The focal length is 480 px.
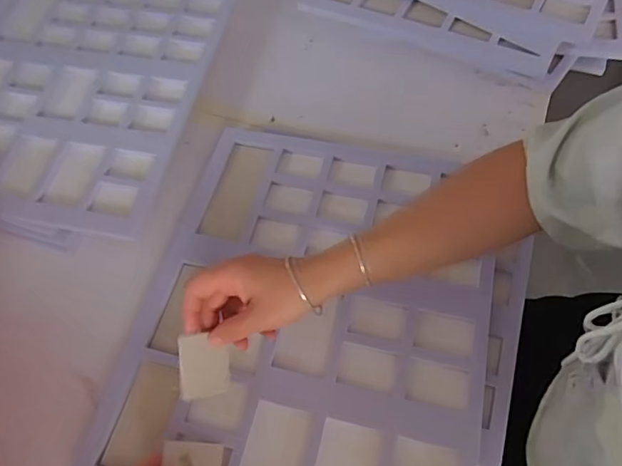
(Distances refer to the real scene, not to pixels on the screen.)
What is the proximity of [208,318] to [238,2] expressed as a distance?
0.498m

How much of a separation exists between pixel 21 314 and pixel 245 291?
298 mm

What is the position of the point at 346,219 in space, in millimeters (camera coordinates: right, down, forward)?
(41, -16, 554)

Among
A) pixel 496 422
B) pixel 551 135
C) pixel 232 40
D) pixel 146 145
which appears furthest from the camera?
pixel 232 40

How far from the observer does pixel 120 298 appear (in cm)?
52.3

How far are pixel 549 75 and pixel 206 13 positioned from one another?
0.475m

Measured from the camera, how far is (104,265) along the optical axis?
53.0 cm

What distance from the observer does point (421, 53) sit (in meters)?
0.633

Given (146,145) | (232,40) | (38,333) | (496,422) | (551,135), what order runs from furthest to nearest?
(232,40) → (146,145) → (38,333) → (496,422) → (551,135)

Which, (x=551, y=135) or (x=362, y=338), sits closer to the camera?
(x=551, y=135)

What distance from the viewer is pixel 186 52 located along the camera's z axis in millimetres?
660

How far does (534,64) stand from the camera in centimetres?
59.4

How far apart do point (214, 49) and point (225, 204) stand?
0.825ft

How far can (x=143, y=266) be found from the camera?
529 millimetres

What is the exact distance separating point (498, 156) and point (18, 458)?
52.4 cm

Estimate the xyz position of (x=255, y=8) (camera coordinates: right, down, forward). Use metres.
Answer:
(-0.081, -0.331, 0.700)

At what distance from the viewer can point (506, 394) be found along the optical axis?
1.460 feet

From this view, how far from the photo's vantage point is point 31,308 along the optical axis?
0.527m

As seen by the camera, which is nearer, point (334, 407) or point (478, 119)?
point (334, 407)

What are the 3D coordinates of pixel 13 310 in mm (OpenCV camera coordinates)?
(-331, 86, 529)

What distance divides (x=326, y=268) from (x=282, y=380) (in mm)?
132

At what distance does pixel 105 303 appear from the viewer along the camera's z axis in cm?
52.2

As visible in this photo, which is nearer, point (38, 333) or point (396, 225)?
point (396, 225)
